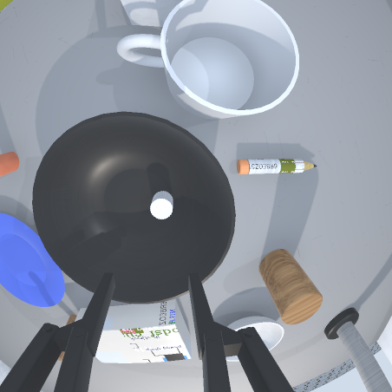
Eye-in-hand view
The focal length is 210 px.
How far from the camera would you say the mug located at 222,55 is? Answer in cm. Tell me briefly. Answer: The mug located at 222,55 lies at roughly 17.7 centimetres from the camera.
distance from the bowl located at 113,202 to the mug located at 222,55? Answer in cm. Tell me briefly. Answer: Going straight from the bowl located at 113,202 to the mug located at 222,55 covers 19.0 centimetres.
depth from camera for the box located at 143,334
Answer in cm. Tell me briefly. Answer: The z-distance from the camera to the box located at 143,334 is 22.9 centimetres.
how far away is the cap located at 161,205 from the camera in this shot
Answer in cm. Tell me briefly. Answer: The cap located at 161,205 lies at roughly 19.5 centimetres from the camera.
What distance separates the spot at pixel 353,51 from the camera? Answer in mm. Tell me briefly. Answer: From where the picture was taken, the spot at pixel 353,51 is about 181 millimetres away.
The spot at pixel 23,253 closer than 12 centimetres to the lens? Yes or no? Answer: No.
